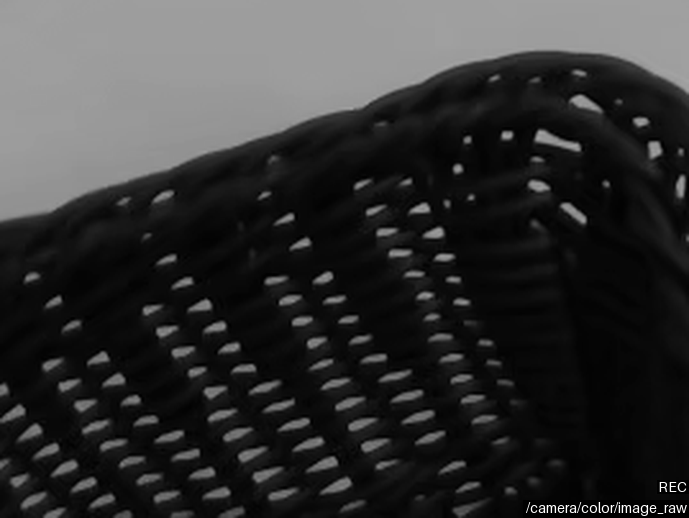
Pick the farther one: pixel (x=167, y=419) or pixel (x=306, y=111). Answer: Pixel (x=306, y=111)
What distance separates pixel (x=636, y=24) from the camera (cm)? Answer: 53.8 cm
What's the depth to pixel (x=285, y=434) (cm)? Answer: 35.1 cm
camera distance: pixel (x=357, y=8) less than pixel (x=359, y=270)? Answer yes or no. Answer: No
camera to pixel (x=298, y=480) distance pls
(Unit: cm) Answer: 36.1 cm
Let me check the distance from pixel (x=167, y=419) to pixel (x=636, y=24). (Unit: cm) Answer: 27.0 cm
